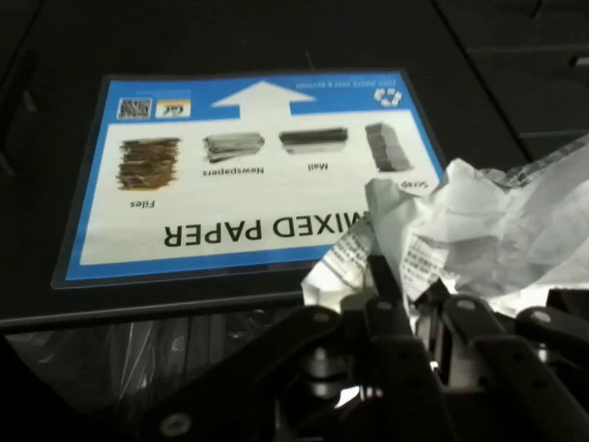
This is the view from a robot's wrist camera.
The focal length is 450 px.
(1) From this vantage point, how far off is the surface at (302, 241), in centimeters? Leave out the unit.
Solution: 32
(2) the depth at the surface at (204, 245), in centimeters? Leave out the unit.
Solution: 32
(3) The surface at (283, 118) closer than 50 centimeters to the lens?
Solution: yes
